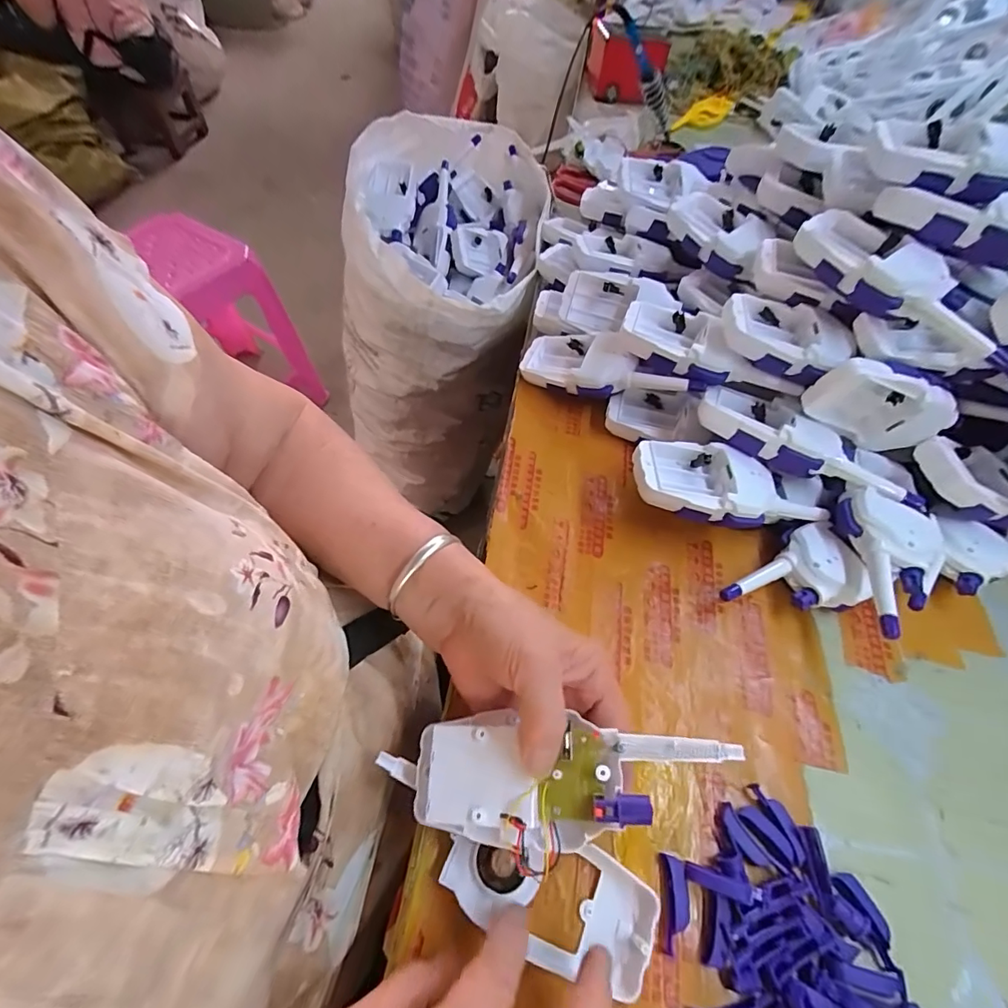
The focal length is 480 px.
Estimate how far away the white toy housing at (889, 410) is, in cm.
36.8
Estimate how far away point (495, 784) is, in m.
0.241
